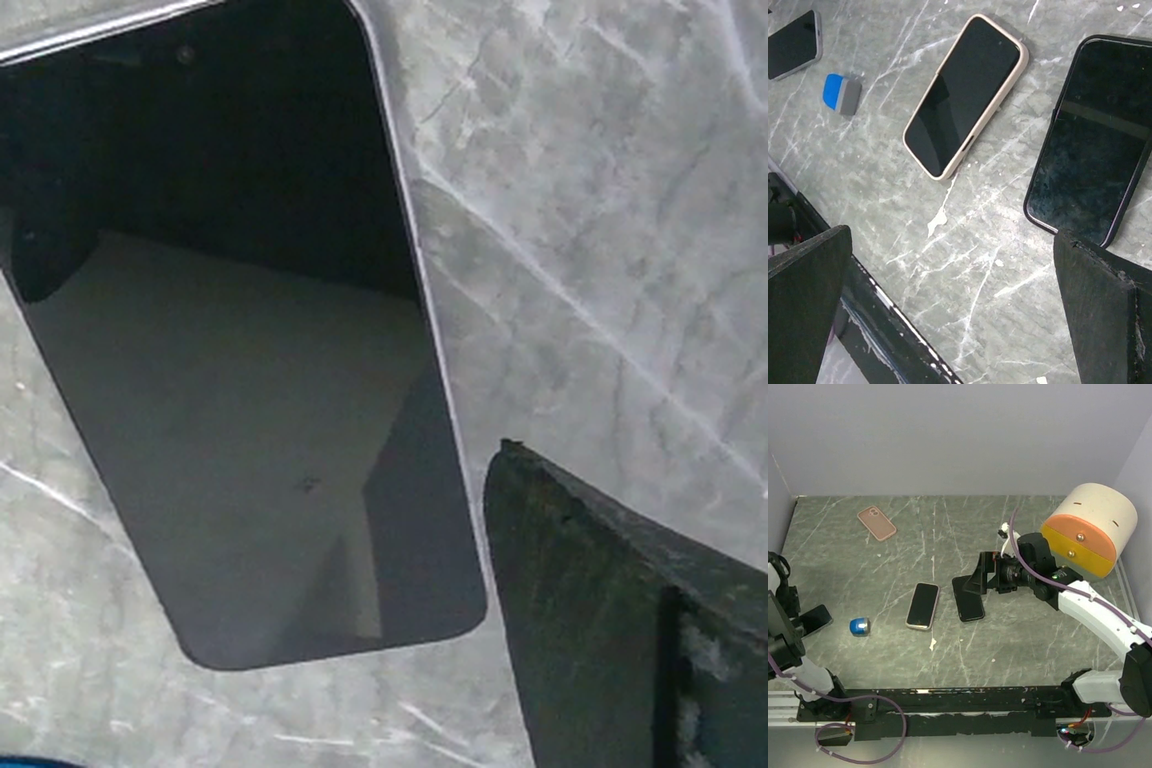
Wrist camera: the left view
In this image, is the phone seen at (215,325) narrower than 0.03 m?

No.

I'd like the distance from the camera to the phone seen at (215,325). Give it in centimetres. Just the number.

17.0

